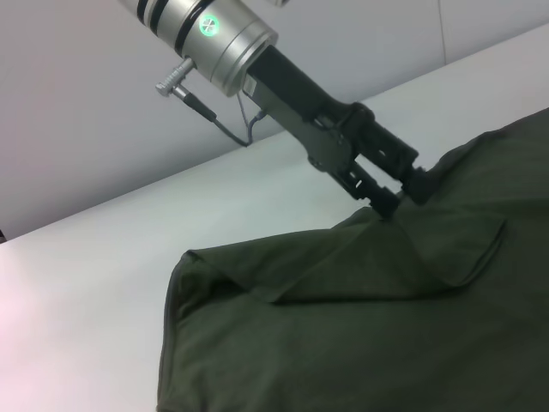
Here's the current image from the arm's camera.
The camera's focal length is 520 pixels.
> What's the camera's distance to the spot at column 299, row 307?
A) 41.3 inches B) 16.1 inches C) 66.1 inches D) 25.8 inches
B) 16.1 inches
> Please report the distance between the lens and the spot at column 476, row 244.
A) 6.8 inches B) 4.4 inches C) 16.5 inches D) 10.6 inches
C) 16.5 inches
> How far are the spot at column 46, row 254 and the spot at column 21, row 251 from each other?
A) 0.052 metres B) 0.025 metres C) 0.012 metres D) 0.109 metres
A) 0.052 metres
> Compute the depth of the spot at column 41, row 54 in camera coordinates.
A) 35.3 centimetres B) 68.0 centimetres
B) 68.0 centimetres
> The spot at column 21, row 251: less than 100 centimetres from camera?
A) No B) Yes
B) Yes
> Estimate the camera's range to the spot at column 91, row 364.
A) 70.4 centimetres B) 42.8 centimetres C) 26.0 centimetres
B) 42.8 centimetres
